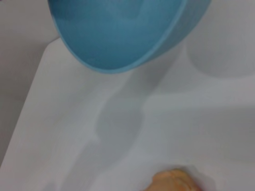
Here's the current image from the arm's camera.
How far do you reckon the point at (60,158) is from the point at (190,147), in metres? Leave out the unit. 0.273
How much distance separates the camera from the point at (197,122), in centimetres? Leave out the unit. 26.3
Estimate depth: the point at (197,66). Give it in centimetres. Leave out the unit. 29.3
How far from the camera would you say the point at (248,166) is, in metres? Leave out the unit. 0.209
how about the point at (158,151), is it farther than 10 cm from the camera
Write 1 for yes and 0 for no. 1
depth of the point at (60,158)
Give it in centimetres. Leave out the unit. 44.3
